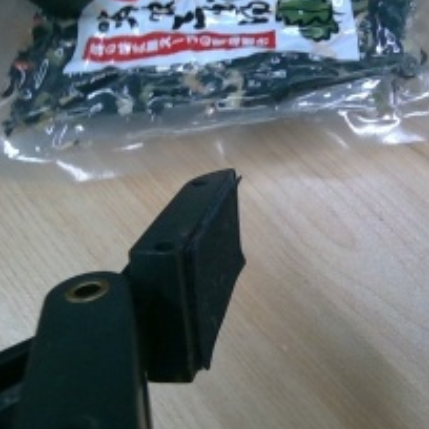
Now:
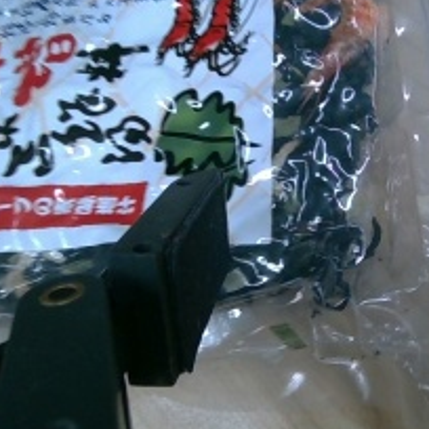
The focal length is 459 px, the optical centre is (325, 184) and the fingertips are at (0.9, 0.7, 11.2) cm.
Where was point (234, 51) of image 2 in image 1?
out of view
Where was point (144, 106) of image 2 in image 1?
out of view
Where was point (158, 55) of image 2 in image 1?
out of view
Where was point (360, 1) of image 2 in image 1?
out of view
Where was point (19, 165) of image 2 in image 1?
[182, 23]
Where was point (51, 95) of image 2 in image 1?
out of view
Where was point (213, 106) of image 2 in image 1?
out of view
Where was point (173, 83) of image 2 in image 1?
out of view
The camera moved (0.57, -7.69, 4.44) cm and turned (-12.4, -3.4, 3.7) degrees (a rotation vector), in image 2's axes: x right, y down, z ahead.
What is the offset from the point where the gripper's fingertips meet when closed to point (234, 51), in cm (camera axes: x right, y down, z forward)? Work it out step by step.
Same point in image 1: out of view, so can't triangulate
Depth by eye ≈ 13.5 cm
Right of the camera = (x − centre x) × depth / focal length = (234 − 325) × 13.5 / 459 = -2.7 cm
Down from the camera = (y − centre y) × depth / focal length = (51 − 184) × 13.5 / 459 = -3.9 cm
Offset = (right, down, depth) − fingertips = (-2.7, -3.9, 13.5) − (0.9, 0.7, 11.2) = (-3.6, -4.6, 2.3) cm
Would closing now pinch that exact spot? no
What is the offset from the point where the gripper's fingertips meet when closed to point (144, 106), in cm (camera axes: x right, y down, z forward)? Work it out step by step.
Same point in image 1: out of view, so can't triangulate
Depth by eye ≈ 13.1 cm
Right of the camera = (x − centre x) × depth / focal length = (144 − 325) × 13.1 / 459 = -5.2 cm
Down from the camera = (y − centre y) × depth / focal length = (106 − 184) × 13.1 / 459 = -2.2 cm
Offset = (right, down, depth) − fingertips = (-5.2, -2.2, 13.1) − (0.9, 0.7, 11.2) = (-6.1, -2.9, 1.9) cm
Would closing now pinch that exact spot? no
